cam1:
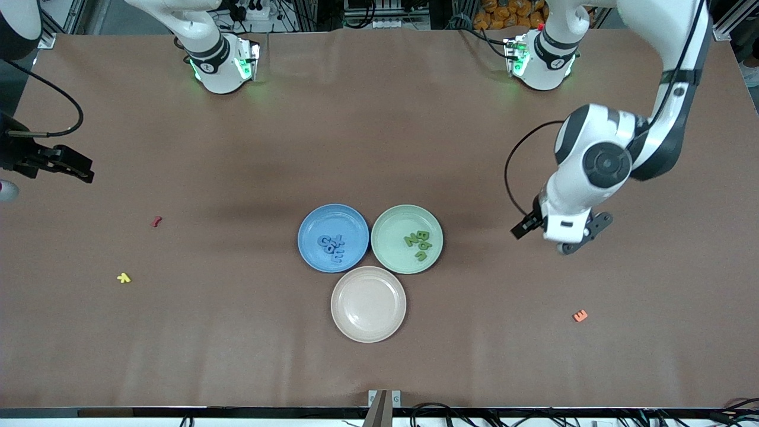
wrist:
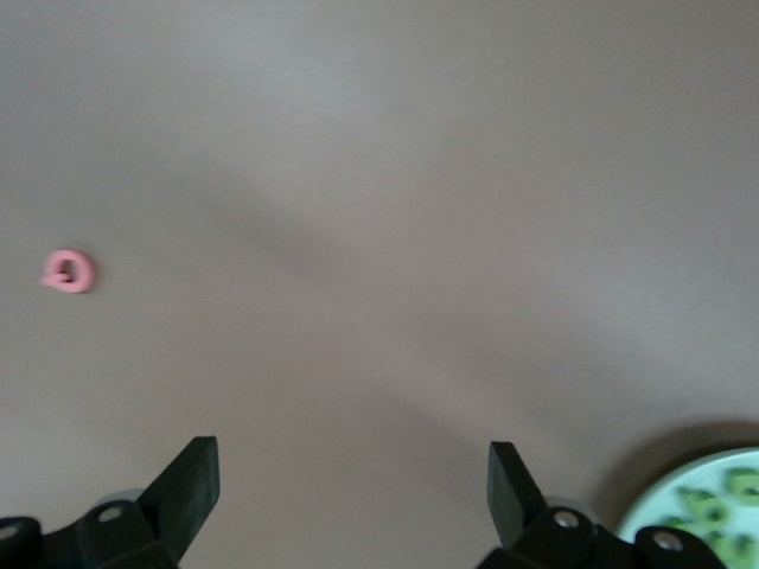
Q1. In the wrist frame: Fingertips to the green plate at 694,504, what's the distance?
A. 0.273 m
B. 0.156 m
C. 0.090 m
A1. A. 0.273 m

